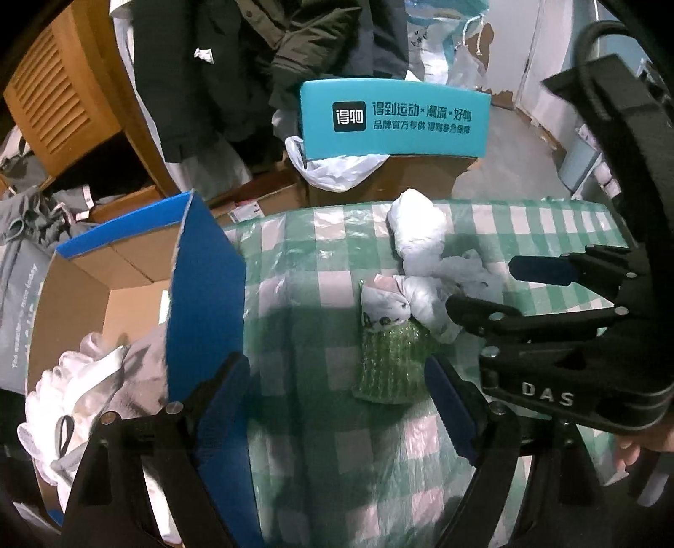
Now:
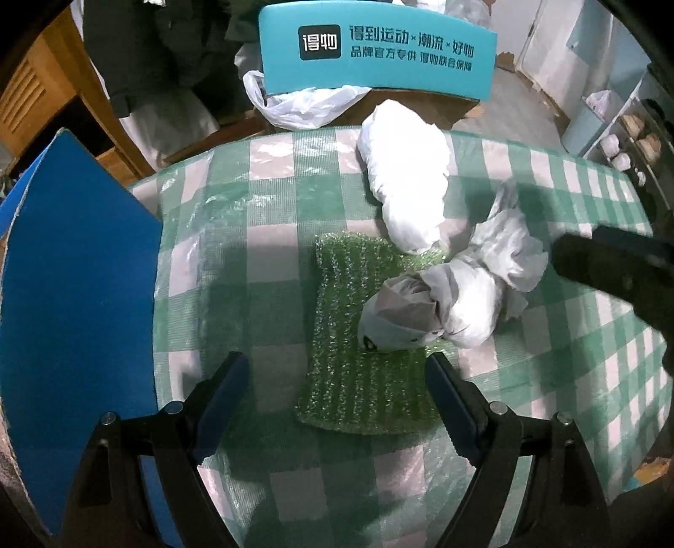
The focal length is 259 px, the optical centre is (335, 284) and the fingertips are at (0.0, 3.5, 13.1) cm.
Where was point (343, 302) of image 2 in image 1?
[381, 320]
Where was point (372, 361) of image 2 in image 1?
[398, 355]
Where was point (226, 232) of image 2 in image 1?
[304, 275]
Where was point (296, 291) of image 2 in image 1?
[352, 313]
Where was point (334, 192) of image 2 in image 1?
[372, 250]
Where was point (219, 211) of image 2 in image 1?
[298, 260]
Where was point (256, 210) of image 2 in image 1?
[323, 261]
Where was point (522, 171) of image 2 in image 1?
[503, 224]
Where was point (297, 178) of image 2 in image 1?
[348, 240]
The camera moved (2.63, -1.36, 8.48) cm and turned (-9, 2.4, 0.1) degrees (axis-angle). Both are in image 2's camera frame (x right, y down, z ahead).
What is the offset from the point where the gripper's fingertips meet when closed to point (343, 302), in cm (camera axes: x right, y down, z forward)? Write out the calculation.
Match in image 1: (381, 320)
Lens distortion: small
Corrected for the turn = (381, 320) rotated by (9, -2.4, -0.1) degrees = (370, 279)
Disparity in x = 370 - 343 = 27 px
Pixels from centre = 370 - 335 = 35 px
Depth = (focal length × move right - pixels from centre × move ahead) / disparity = (259 × 2.63 - 35 × 8.48) / 27 = (681.17 - 296.8) / 27 = 384.37 / 27 = 14.2 cm
Right of the camera = (x - centre x) × depth / focal length = (343 - 335) × 14.2 / 259 = 0.4 cm
Down from the camera = (y - centre y) × depth / focal length = (302 - 284) × 14.2 / 259 = 1.0 cm
Offset = (right, down, depth) - fingertips = (0.4, 1.0, 14.2) - (0.0, 3.5, 13.1) = (0.4, -2.5, 1.1) cm
Is that point where the fingertips would close? no
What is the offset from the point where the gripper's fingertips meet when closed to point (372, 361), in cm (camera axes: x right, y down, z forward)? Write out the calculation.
Match in image 1: (398, 355)
Lens distortion: small
Corrected for the turn = (398, 355) rotated by (9, -2.4, -0.1) degrees = (385, 312)
Disparity in y = 312 - 361 = -49 px
Pixels from centre = 312 - 284 = 28 px
Depth = (focal length × move down - pixels from centre × move ahead) / disparity = (259 × (-1.36) - 28 × 8.48) / (-49) = (-352.24 - 237.44) / (-49) = -589.68 / (-49) = 12.0 cm
Right of the camera ≈ 1.8 cm
Down from the camera ≈ 3.7 cm
Offset = (right, down, depth) - fingertips = (1.8, 3.7, 12.0) - (0.0, 3.5, 13.1) = (1.8, 0.2, -1.1) cm
Is that point where the fingertips would close? yes
